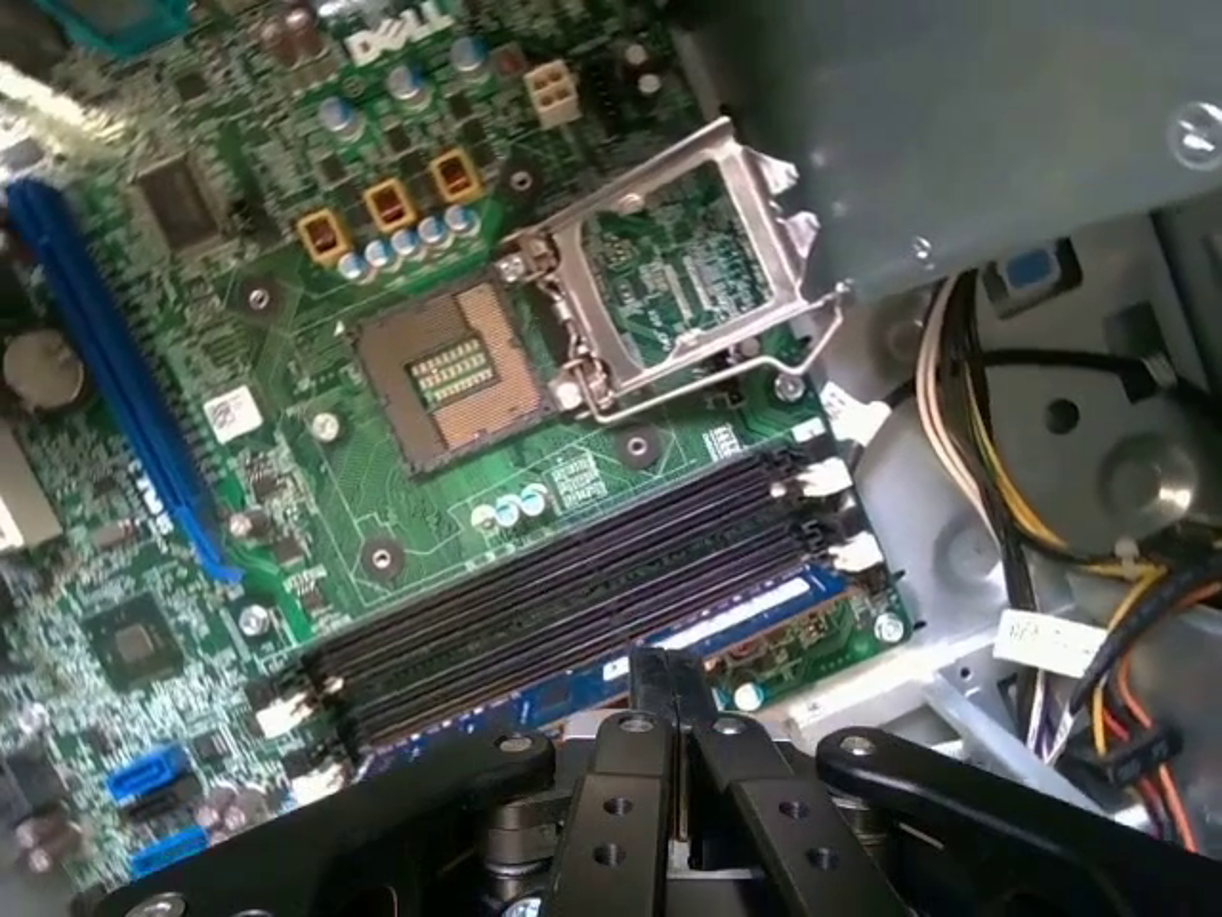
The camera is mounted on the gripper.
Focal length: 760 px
Depth reading at the motherboard at column 350, row 495?
[a] 434 millimetres
[b] 137 millimetres
[c] 201 millimetres
[d] 296 millimetres
-> c
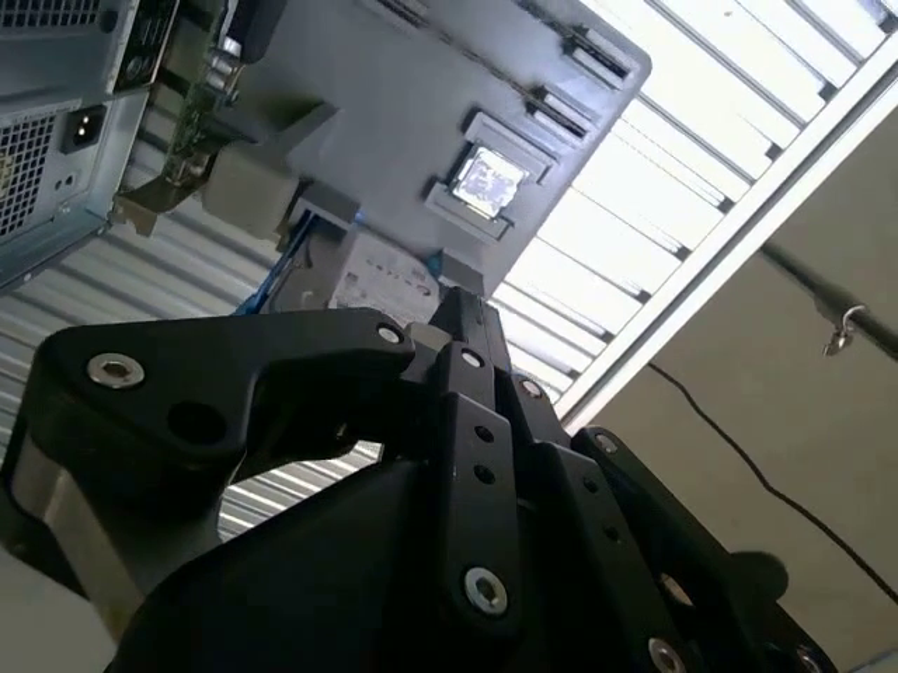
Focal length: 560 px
Depth reading at the processor chip at column 487, row 182?
[a] 567 millimetres
[b] 330 millimetres
-> b
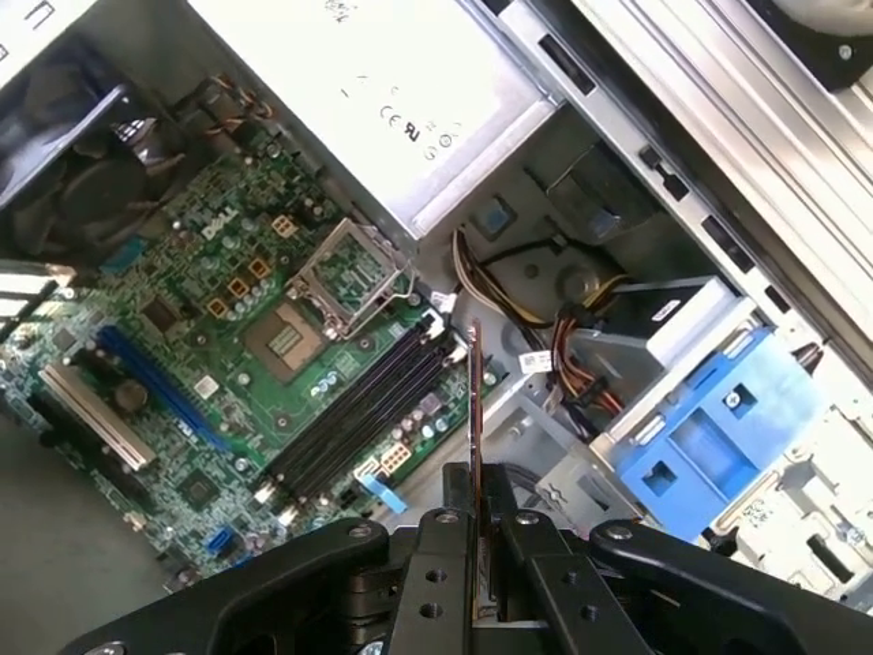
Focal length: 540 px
Depth reading at the blue drive bracket at column 750, row 401?
[a] 369 millimetres
[b] 120 millimetres
[c] 68 millimetres
[d] 210 millimetres
-> d
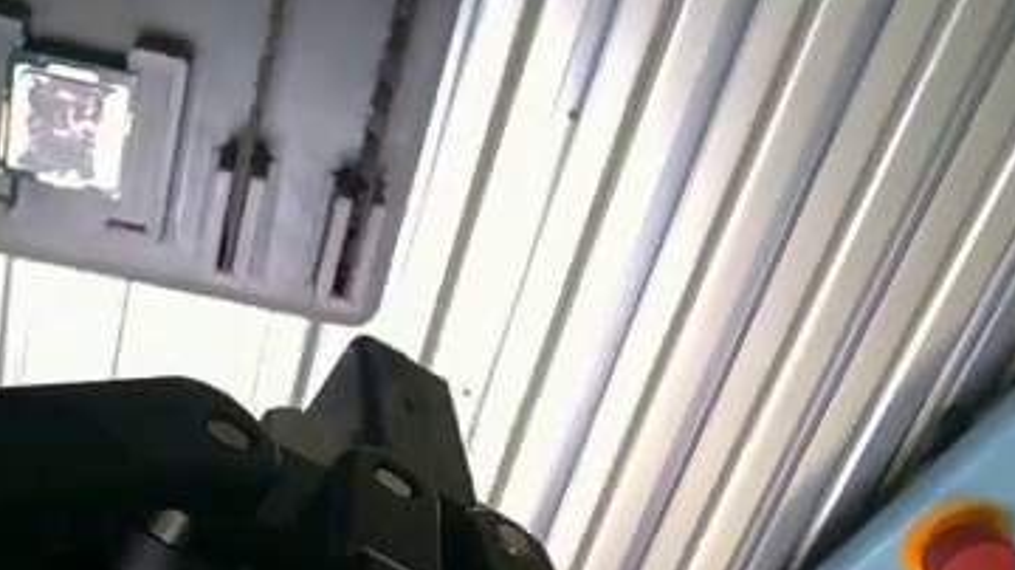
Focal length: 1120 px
Depth reading at the processor chip at column 69, row 125?
[a] 546 millimetres
[b] 323 millimetres
[c] 1565 millimetres
[d] 925 millimetres
-> b
